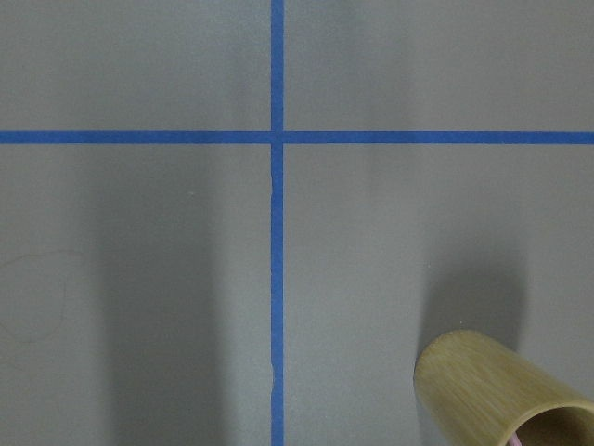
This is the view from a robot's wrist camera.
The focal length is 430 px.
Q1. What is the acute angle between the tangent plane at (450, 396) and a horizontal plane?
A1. approximately 89 degrees

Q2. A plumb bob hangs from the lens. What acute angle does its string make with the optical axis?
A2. approximately 3 degrees

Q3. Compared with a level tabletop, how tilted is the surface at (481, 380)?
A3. approximately 88 degrees

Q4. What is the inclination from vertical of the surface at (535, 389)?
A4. approximately 2 degrees

